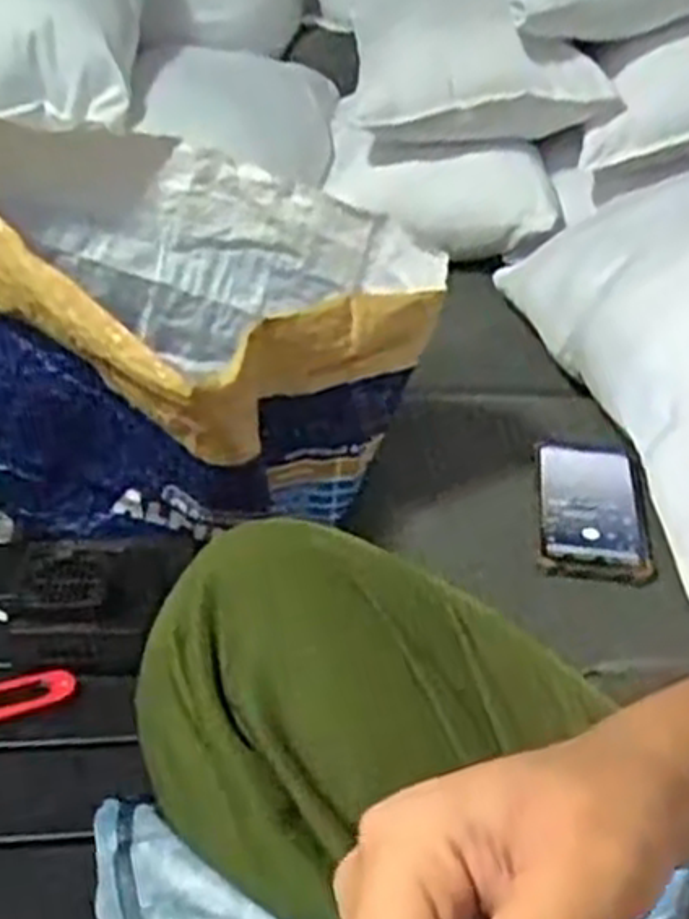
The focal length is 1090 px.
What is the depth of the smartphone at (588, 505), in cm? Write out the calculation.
Edge pixels: (595, 449), (595, 578)
True size across the line of sight ≈ 9.5 cm
Size in pixels = 578 − 449 = 129 px
Distance from the camera = focal length × true size / size in pixels = 1090 × 9.5 / 129 = 80.3 cm
